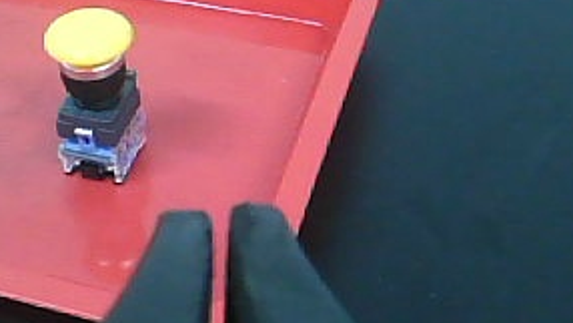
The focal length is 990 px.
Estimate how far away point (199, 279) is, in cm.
9.8
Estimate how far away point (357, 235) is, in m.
0.44
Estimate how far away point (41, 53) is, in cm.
54.8
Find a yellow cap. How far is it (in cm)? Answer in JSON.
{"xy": [91, 37], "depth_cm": 43.2}
